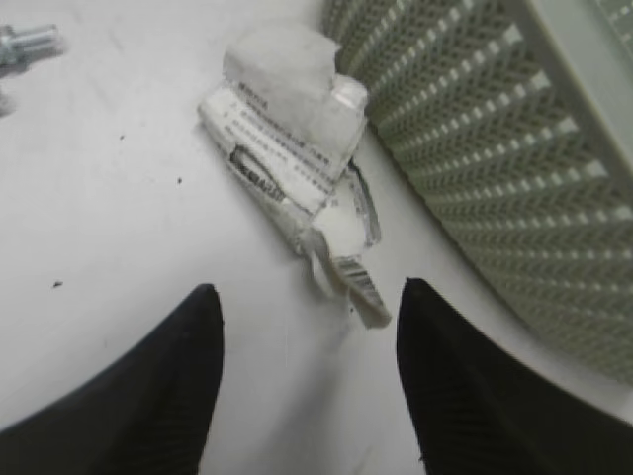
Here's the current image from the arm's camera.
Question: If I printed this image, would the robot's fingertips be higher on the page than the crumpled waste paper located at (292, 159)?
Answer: No.

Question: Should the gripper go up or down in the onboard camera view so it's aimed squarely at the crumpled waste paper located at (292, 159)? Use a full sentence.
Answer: Pointing the TCP at the crumpled waste paper located at (292, 159) means moving it in the image up.

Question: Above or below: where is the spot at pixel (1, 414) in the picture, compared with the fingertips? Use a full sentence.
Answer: In the picture, the spot at pixel (1, 414) is below the fingertips.

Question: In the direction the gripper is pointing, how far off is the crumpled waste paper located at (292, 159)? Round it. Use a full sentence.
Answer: Along where the gripper points, the separation between its tips and the crumpled waste paper located at (292, 159) is 4 cm.

